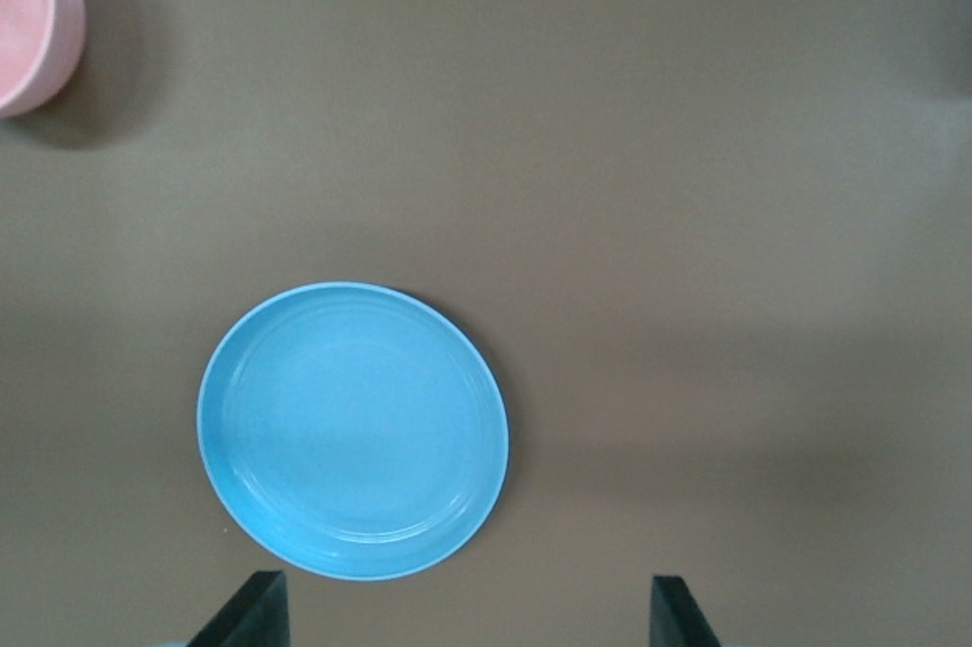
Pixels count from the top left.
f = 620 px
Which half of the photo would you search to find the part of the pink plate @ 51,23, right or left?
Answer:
Left
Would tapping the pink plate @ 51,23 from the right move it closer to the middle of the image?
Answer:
No
